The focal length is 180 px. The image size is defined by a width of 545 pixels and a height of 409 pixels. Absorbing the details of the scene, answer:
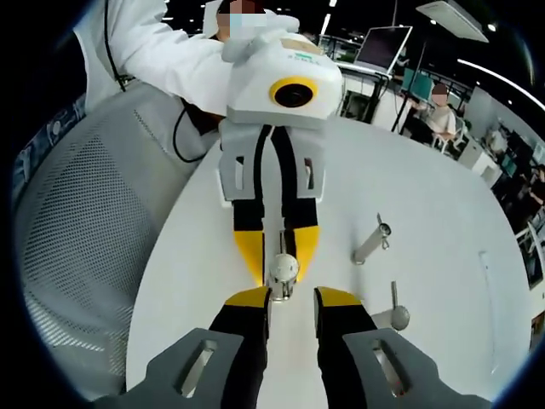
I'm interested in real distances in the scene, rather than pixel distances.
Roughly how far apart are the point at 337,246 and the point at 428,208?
22.6 centimetres

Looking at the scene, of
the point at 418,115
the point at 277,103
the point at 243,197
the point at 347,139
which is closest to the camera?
the point at 277,103

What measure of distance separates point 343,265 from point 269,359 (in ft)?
0.405

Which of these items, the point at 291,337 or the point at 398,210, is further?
the point at 398,210

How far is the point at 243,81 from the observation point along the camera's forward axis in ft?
0.278

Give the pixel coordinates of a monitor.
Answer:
(383, 47)

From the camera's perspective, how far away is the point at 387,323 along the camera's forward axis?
0.304 ft

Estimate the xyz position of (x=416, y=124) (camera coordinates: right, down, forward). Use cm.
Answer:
(162.1, -101.3, 156.9)

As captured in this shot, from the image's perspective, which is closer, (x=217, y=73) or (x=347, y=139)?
(x=217, y=73)

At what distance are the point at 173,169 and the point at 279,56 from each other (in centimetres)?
25.0

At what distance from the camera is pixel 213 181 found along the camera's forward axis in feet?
0.810

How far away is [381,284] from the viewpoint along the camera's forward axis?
170 mm

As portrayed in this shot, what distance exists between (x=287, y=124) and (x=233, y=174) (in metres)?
0.054

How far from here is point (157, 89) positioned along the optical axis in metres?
0.183

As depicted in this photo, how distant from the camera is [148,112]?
18.6cm

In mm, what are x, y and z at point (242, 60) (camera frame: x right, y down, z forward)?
(-25, -93, 84)

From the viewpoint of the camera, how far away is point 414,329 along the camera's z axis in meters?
0.130

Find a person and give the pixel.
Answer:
(440, 115)

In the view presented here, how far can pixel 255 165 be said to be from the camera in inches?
5.08
